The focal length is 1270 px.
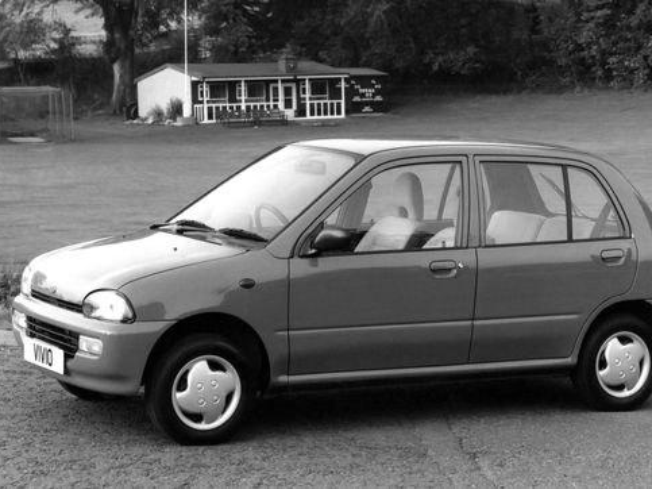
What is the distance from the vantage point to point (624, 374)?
23.8 ft

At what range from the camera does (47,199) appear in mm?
25426

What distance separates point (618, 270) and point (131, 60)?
237ft

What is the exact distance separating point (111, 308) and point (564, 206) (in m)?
2.74

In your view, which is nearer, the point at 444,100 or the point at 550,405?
the point at 550,405

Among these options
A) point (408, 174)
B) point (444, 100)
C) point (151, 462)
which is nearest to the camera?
point (151, 462)

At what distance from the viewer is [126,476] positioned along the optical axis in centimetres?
570

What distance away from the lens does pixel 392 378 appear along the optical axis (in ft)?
22.0

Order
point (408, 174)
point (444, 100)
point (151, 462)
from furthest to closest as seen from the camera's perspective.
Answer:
point (444, 100) → point (408, 174) → point (151, 462)

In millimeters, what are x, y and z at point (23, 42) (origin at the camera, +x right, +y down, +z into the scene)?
(-18148, -12114, 76643)

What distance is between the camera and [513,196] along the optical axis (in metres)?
7.19

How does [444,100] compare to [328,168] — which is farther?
[444,100]

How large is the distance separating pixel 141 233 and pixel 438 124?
5825cm

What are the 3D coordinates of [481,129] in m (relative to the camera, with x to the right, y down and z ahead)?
(7.33, -5.45, 59.96)

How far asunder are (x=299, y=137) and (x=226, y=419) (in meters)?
49.8

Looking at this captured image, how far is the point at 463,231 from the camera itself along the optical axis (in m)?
6.97

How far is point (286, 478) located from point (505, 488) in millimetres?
979

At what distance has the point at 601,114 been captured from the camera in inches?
2672

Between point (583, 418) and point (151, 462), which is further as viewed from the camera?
point (583, 418)

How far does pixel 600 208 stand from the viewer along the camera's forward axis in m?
7.44

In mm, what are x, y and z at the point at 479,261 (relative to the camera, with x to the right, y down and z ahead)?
(837, 92, 6907)

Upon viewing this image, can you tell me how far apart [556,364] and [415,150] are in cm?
144

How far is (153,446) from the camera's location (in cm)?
623
